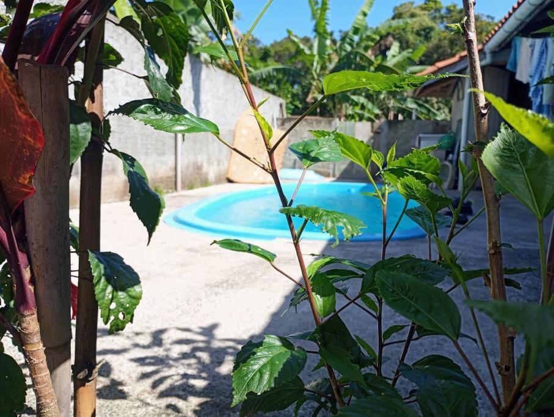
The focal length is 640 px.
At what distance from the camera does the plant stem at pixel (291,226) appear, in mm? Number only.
1154
